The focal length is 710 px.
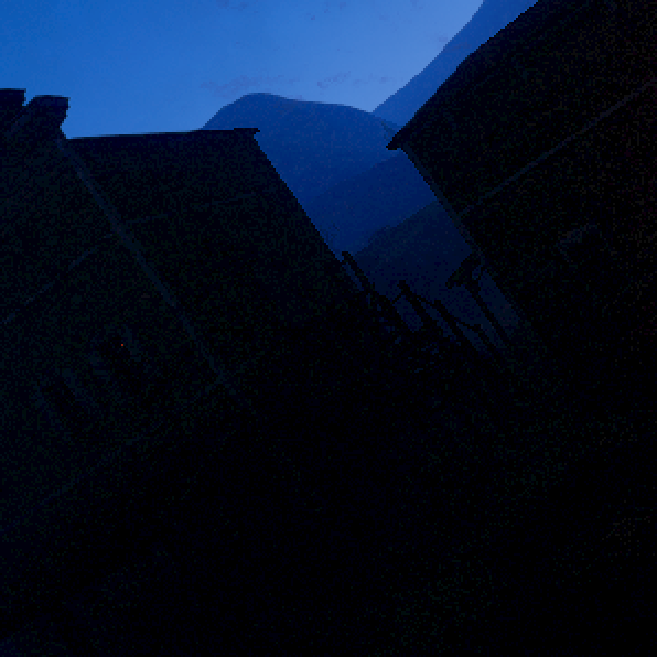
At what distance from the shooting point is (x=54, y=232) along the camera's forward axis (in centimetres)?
1671

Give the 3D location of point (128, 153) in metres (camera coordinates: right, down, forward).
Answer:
(-4.69, -4.37, 17.50)

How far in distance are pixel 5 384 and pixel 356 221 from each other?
55824 mm

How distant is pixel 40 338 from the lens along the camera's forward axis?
17.7m

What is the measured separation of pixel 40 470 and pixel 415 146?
12032 millimetres

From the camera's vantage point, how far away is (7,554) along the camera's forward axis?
20.2m

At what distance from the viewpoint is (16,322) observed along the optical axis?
17879 millimetres

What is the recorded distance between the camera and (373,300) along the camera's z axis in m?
18.9

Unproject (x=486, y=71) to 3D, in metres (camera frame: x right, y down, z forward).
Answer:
(3.22, -5.32, 13.58)

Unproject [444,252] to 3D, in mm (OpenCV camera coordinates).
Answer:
(7113, -4853, 41817)

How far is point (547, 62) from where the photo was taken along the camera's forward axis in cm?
1329

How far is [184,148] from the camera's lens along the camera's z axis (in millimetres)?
19461

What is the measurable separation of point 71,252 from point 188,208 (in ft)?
9.69

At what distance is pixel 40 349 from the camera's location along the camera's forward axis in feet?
58.5

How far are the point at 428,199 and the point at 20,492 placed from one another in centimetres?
5279

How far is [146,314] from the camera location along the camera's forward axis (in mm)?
16384
